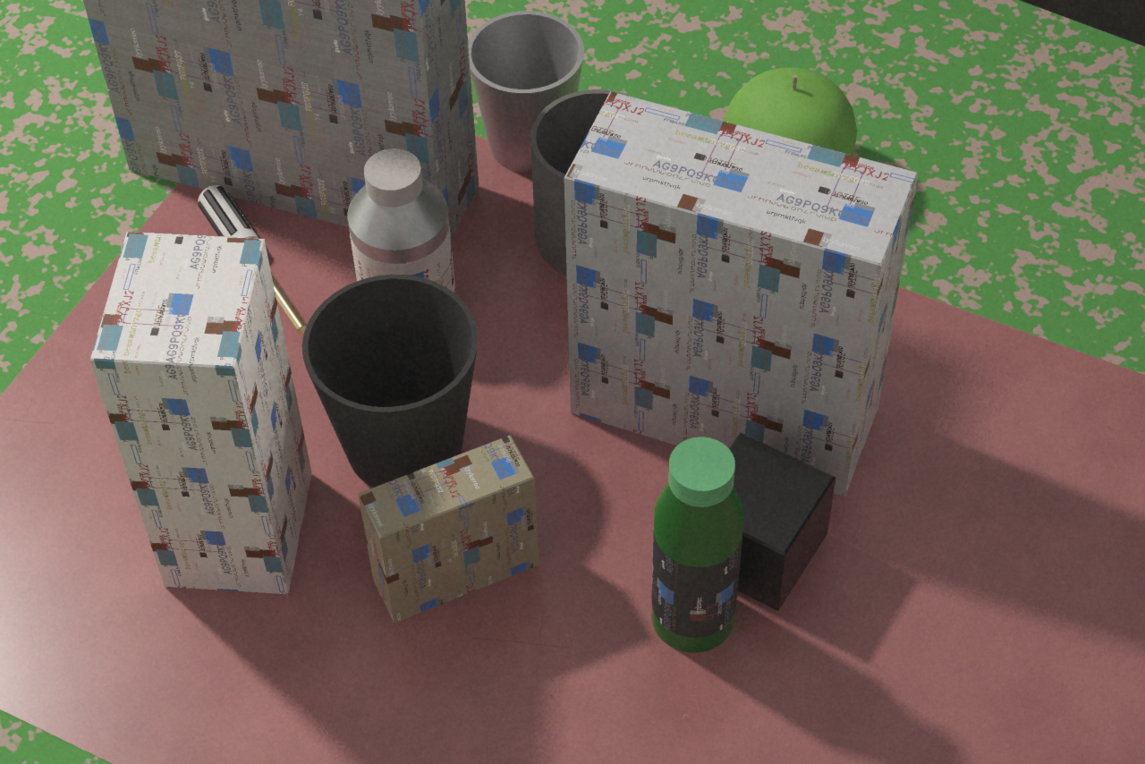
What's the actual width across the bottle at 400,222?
Looks like 5.4 cm.
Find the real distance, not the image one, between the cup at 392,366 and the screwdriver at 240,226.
About 14.7 cm apart.
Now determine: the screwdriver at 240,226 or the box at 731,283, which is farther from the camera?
The screwdriver.
